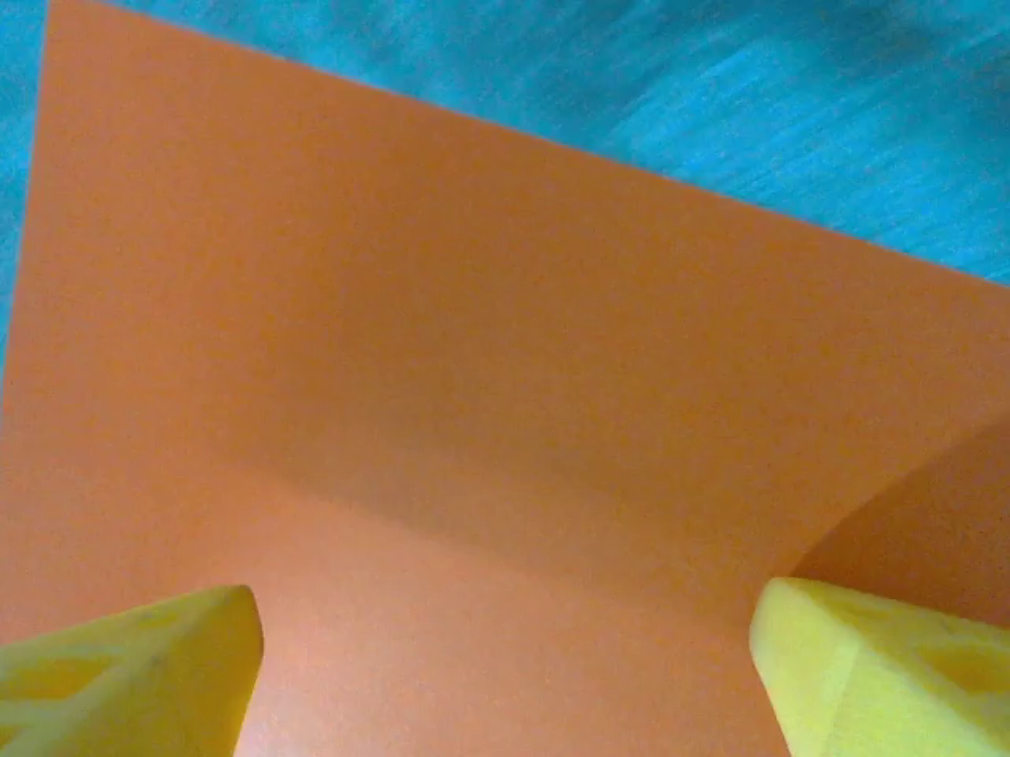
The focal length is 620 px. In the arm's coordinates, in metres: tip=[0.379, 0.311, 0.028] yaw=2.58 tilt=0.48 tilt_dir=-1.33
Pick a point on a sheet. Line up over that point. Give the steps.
Sheet: at (475, 363)
Going straight down, the gripper lands at: (534, 584)
Offset right in the picture ≈ -0.009 m
Offset up in the picture ≈ 0.037 m
Picture right, in the arm's axes = (cos(yaw), sin(yaw)) = (cos(2.58), sin(2.58)) = (-0.846, 0.533)
Picture up, in the arm's axes = (-sin(yaw), cos(yaw)) = (-0.533, -0.846)
Move = offset right × picture right + offset up × picture up = -0.009 × (-0.846, 0.533) + 0.037 × (-0.533, -0.846) = (-0.012, -0.036) m
Target = tip + move = (0.379, 0.311) + (-0.012, -0.036) = (0.367, 0.275) m
Length of the move = √((-0.012)² + (-0.036)²) = 0.038 m
Lined up to begin with (within 0.02 m)? 0.038 ≥ 0.02, so no
